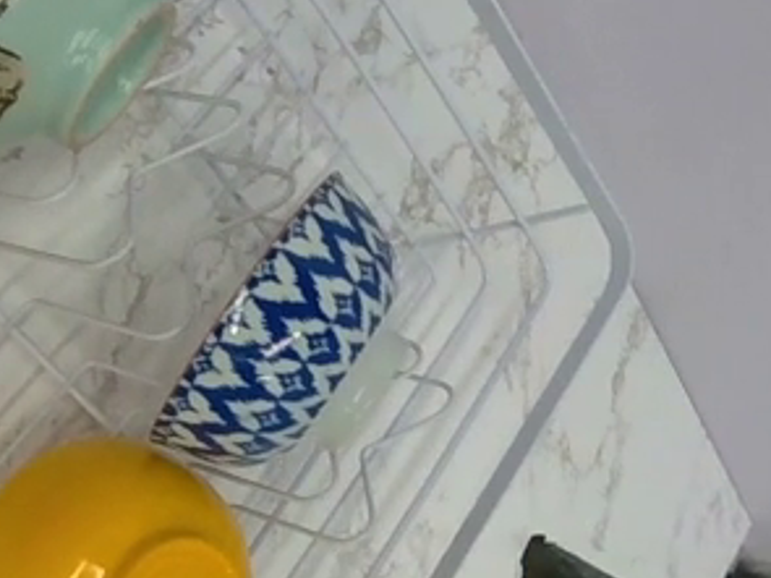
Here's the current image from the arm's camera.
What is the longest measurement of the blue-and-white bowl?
roughly 9.3 cm
